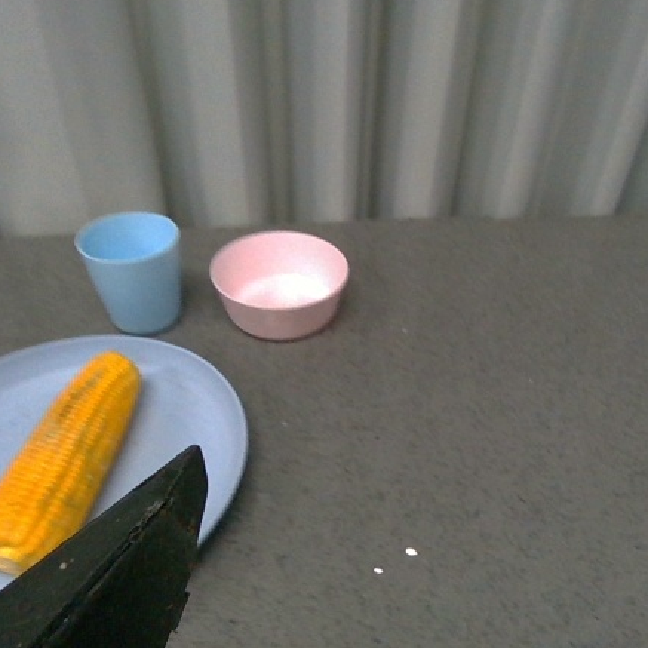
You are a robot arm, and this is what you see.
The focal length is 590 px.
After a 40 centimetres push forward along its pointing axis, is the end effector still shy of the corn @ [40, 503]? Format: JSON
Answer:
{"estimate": false}
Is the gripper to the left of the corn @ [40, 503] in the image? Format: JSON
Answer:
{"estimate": false}
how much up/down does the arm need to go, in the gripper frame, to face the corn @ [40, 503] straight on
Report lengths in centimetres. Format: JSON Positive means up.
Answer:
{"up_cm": -17.0}
